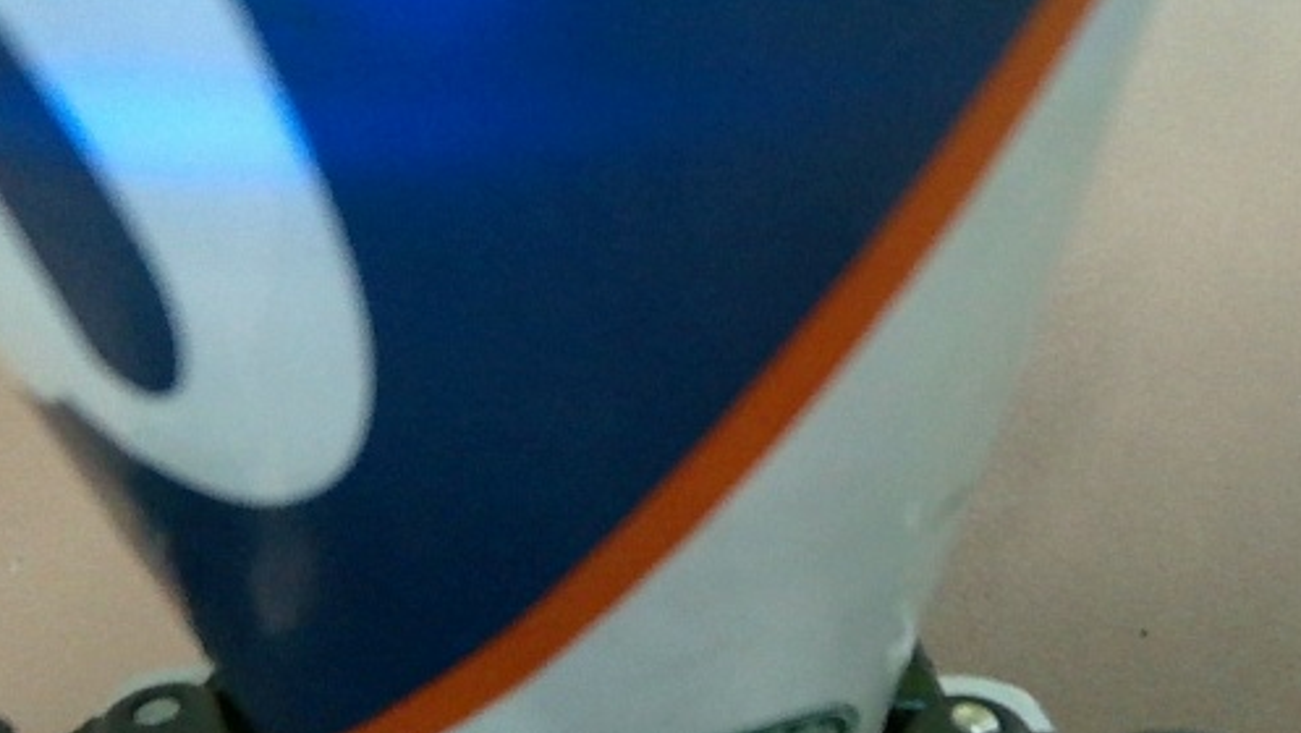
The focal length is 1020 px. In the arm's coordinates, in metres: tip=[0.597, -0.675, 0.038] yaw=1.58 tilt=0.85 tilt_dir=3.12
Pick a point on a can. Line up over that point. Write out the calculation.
Can: pixel (603, 142)
Spot straight below the gripper: (602, 724)
Gap right in the picture ≈ 0.005 m
Gap up in the picture ≈ -0.016 m (measured in the arm's xy plane; from this camera angle, the point appears above the landing spot)
Picture right, in the arm's axes = (cos(yaw), sin(yaw)) = (cos(1.58), sin(1.58)) = (-0.009, 1.000)
Picture up, in the arm's axes = (-sin(yaw), cos(yaw)) = (-1.000, -0.009)
Move = gap right × picture right + gap up × picture up = 0.005 × (-0.009, 1.000) + (-0.016) × (-1.000, -0.009) = (0.016, 0.005) m
Goal = tip + move = (0.597, -0.675) + (0.016, 0.005) = (0.613, -0.670) m
Length of the move = √(0.016² + 0.005²) = 0.017 m
Already lined up (within 0.02 m)? 0.017 < 0.02, so yes
